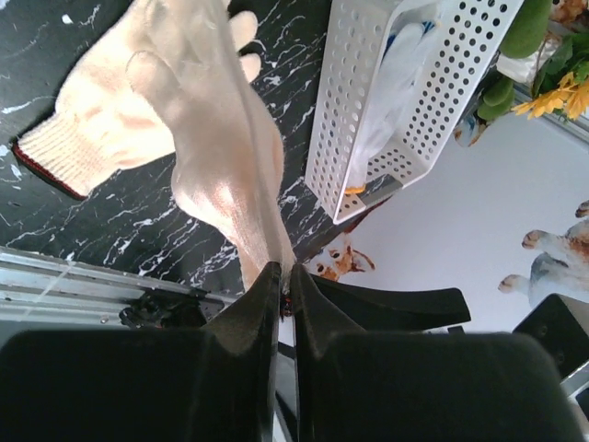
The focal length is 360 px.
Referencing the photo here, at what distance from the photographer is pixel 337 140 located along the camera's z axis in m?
0.42

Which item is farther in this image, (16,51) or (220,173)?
(16,51)

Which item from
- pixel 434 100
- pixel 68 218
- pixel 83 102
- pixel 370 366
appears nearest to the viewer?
pixel 370 366

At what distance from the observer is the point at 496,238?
729 millimetres

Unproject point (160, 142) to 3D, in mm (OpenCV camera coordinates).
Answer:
(-118, -76, 334)

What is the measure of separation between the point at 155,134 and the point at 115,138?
0.118 ft

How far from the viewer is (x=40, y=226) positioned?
33.2 centimetres

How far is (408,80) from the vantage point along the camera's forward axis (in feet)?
1.43

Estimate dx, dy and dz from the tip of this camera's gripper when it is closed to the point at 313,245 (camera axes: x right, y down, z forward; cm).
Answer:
(5.4, 2.5, 59.3)

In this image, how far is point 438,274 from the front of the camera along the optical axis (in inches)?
29.56

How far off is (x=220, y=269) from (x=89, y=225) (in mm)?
252

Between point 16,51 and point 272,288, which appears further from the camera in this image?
point 16,51

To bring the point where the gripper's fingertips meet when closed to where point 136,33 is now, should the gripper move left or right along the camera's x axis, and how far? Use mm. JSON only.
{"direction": "left", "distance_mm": 107}

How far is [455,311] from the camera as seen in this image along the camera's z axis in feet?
0.69

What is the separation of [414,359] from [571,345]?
0.654 feet

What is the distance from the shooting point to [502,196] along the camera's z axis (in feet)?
2.45

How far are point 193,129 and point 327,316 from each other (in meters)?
0.11

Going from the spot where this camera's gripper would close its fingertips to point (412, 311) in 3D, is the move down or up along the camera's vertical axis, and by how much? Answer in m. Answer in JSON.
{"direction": "down", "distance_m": 0.032}

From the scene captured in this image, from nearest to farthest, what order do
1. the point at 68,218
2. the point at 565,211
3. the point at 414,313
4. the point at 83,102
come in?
the point at 414,313 < the point at 83,102 < the point at 68,218 < the point at 565,211

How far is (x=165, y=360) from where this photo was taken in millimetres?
32

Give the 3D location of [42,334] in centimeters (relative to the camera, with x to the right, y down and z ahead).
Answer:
(-2.3, 1.1, 3.4)

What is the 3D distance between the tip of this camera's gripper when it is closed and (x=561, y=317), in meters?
0.15

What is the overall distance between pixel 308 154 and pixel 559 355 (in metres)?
0.37

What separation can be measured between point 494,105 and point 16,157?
79.6cm

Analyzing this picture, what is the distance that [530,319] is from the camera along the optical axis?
20.6 cm

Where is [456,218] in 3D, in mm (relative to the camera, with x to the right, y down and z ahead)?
(361, -12, 769)

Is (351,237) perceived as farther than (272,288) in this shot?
Yes
